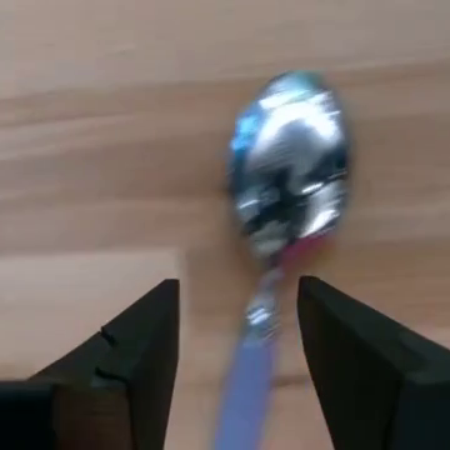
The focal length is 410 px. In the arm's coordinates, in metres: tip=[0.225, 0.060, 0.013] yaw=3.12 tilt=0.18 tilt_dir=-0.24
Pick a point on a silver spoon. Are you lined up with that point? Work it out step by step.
Silver spoon: pixel (290, 144)
Where the gripper would land: (248, 258)
Error right in the picture ≈ 0.011 m
Error up in the picture ≈ 0.037 m
Picture right, in the arm's axes = (cos(yaw), sin(yaw)) = (cos(3.12), sin(3.12)) = (-1.000, 0.022)
Picture up, in the arm's axes = (-sin(yaw), cos(yaw)) = (-0.022, -1.000)
Move = error right × picture right + error up × picture up = 0.011 × (-1.000, 0.022) + 0.037 × (-0.022, -1.000) = (-0.012, -0.037) m
New position = tip + move = (0.225, 0.060) + (-0.012, -0.037) = (0.213, 0.023) m
Distance to move = √((-0.012)² + (-0.037)²) = 0.039 m
Lined up (within 0.02 m)? 0.039 ≥ 0.02, so no
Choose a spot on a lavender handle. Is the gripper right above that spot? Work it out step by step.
Lavender handle: pixel (240, 425)
Where the gripper would land: (248, 258)
Error right in the picture ≈ 0.000 m
Error up in the picture ≈ -0.065 m
Picture right, in the arm's axes = (cos(yaw), sin(yaw)) = (cos(3.12), sin(3.12)) = (-1.000, 0.022)
Picture up, in the arm's axes = (-sin(yaw), cos(yaw)) = (-0.022, -1.000)
Move = error right × picture right + error up × picture up = 0.000 × (-1.000, 0.022) + (-0.065) × (-0.022, -1.000) = (0.001, 0.065) m
New position = tip + move = (0.225, 0.060) + (0.001, 0.065) = (0.226, 0.125) m
Distance to move = √(0.001² + 0.065²) = 0.065 m
Lined up (within 0.02 m)? 0.065 ≥ 0.02, so no
